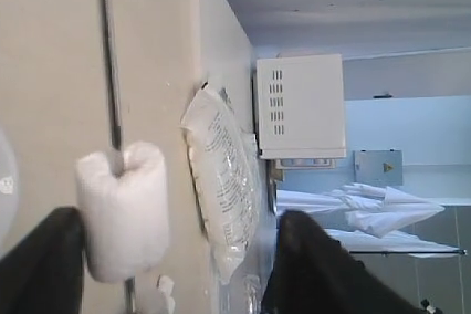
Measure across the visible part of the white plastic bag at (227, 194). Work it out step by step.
True size ≈ 26.3 cm
Endpoints: (204, 87), (242, 259)
Size in the image = √((242 - 204)² + (259 - 87)²) = 176 px
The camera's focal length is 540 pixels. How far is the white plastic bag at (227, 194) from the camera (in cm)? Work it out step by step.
Depth = focal length × true size / size in the image = 540 × 26.3 / 176 = 80.7 cm
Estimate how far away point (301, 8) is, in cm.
166.2
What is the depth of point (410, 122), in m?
5.13
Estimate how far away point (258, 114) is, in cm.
157.0
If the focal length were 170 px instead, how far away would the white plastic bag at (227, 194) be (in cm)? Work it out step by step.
Depth = focal length × true size / size in the image = 170 × 26.3 / 176 = 25.4 cm
